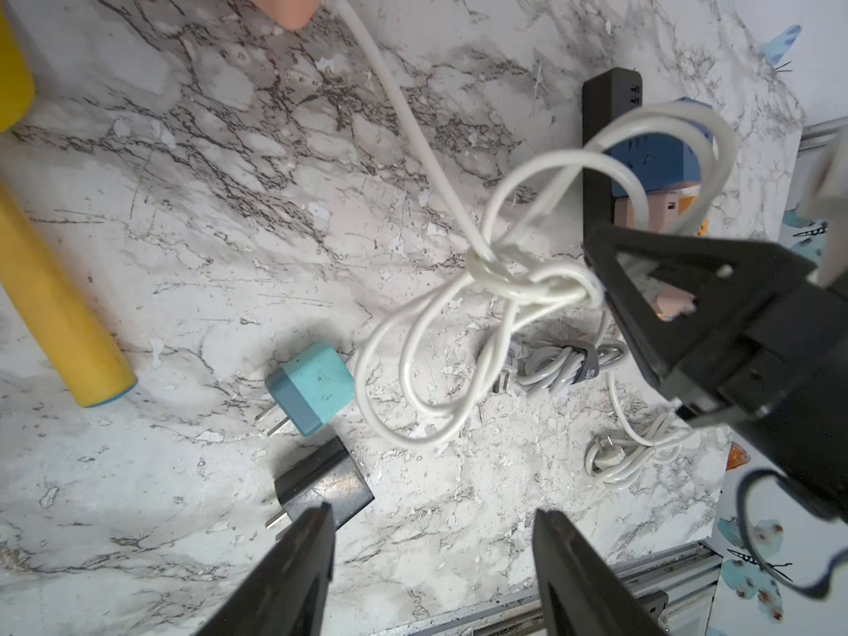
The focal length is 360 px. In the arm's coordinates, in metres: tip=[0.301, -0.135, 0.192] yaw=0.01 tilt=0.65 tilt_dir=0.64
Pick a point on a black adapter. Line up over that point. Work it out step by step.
Black adapter: pixel (326, 490)
Where the gripper would land: (304, 388)
Error right in the picture ≈ 0.012 m
Error up in the picture ≈ -0.067 m
Picture right, in the arm's axes = (cos(yaw), sin(yaw)) = (cos(0.01), sin(0.01)) = (1.000, 0.010)
Picture up, in the arm's axes = (-sin(yaw), cos(yaw)) = (-0.010, 1.000)
Move = error right * picture right + error up * picture up = 0.012 * (1.000, 0.010) + (-0.067) * (-0.010, 1.000) = (0.013, -0.067) m
Goal = tip + move = (0.301, -0.135) + (0.013, -0.067) = (0.314, -0.202) m
Length of the move = sqrt(0.013^2 + (-0.067)^2) = 0.068 m
Lined up to begin with (within 0.02 m)? 0.068 >= 0.02, so no
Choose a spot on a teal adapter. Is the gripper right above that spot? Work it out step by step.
Teal adapter: pixel (312, 387)
Where the gripper would land: (304, 388)
Error right in the picture ≈ 0.005 m
Error up in the picture ≈ 0.001 m
Picture right, in the arm's axes = (cos(yaw), sin(yaw)) = (cos(0.01), sin(0.01)) = (1.000, 0.010)
Picture up, in the arm's axes = (-sin(yaw), cos(yaw)) = (-0.010, 1.000)
Move = error right * picture right + error up * picture up = 0.005 * (1.000, 0.010) + 0.001 * (-0.010, 1.000) = (0.005, 0.001) m
Goal = tip + move = (0.301, -0.135) + (0.005, 0.001) = (0.306, -0.134) m
Length of the move = sqrt(0.005^2 + 0.001^2) = 0.005 m
Lined up (within 0.02 m)? 0.005 < 0.02, so yes
